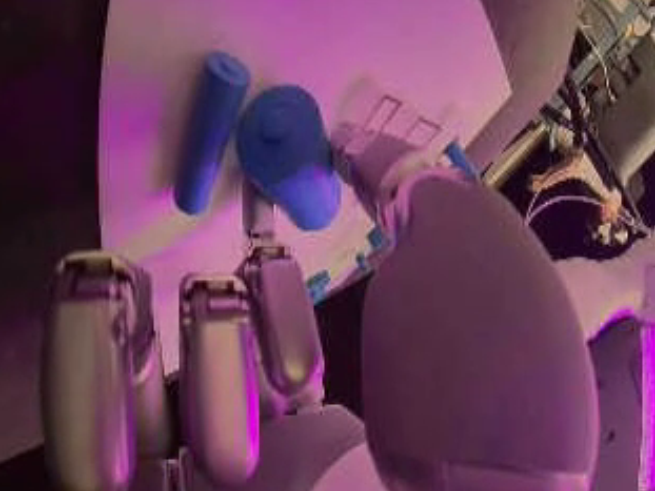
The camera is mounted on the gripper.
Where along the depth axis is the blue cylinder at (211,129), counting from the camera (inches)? It's about 3.1 in away.
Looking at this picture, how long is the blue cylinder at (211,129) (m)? Approximately 0.048 m.
